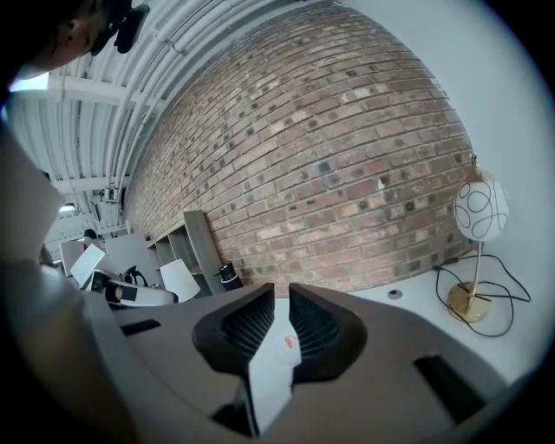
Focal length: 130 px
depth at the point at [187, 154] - 72.5 cm
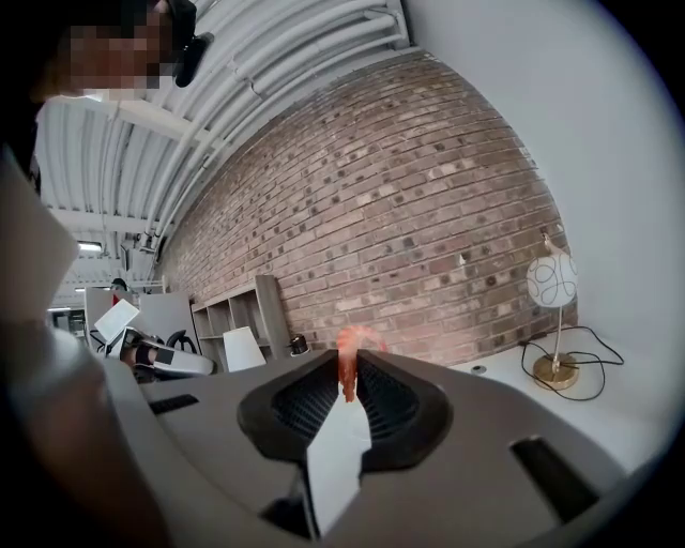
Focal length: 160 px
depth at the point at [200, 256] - 125.2 cm
